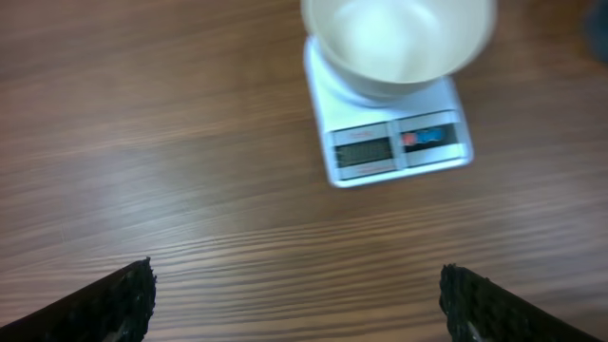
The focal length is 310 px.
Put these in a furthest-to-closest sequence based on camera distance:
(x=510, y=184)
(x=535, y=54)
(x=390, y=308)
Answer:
(x=535, y=54), (x=510, y=184), (x=390, y=308)

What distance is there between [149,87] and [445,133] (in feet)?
1.16

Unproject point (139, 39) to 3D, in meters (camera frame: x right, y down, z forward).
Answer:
(-0.216, -0.173, 0.398)

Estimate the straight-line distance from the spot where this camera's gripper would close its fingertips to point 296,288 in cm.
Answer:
24.4

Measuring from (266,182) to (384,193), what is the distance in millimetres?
132

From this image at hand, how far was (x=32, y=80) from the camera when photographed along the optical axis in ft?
1.28

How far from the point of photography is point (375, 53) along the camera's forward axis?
13.40 inches

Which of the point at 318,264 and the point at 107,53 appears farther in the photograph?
the point at 107,53

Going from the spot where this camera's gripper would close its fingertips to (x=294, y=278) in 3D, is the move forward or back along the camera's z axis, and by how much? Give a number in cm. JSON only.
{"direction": "forward", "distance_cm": 23.0}

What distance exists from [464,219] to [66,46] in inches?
21.15

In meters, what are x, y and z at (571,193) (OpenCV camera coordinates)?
(0.294, 0.024, 0.335)

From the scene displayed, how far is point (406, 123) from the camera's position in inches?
13.22

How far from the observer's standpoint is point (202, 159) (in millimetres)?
358

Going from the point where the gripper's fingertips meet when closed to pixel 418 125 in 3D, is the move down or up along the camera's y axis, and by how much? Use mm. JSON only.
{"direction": "up", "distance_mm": 84}

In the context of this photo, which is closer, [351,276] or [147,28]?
[351,276]

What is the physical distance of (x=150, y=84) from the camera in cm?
38.3

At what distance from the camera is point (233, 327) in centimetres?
31.7

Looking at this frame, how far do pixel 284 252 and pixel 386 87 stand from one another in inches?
7.69

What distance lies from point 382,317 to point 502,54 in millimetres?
342

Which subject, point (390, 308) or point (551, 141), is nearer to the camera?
point (390, 308)

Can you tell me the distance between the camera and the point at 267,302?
0.32 meters

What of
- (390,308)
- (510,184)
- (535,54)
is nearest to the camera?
(390,308)

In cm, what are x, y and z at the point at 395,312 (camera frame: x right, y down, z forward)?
(9.4, 14.4, 31.4)

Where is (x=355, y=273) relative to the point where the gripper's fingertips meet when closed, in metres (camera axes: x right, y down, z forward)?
(0.055, 0.073, 0.229)

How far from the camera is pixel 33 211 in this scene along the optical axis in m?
0.35

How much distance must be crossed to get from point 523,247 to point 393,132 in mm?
184

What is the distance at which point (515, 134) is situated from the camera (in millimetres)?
352
